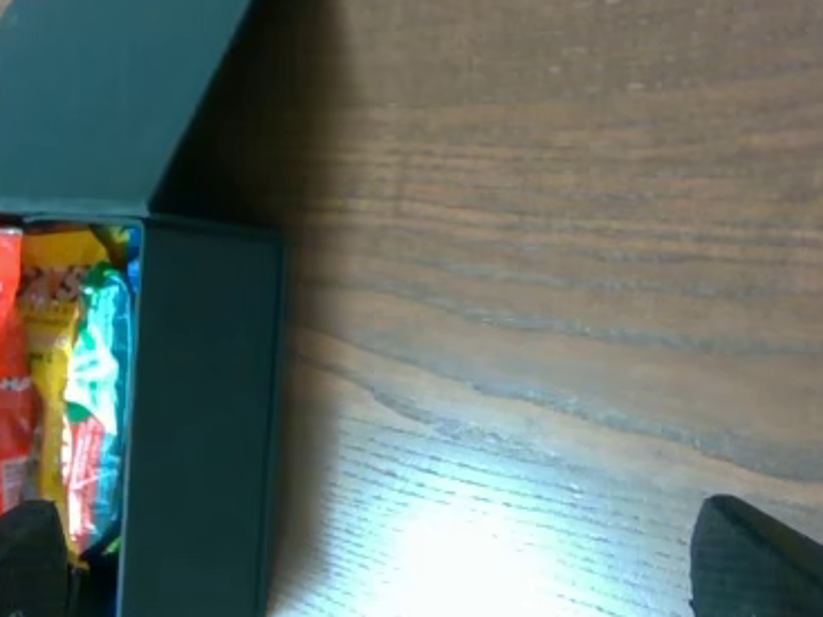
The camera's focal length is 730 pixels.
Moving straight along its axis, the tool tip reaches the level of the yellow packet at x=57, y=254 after 24.0 cm.
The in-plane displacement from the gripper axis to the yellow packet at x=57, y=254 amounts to 14.6 cm to the left and 5.5 cm down.
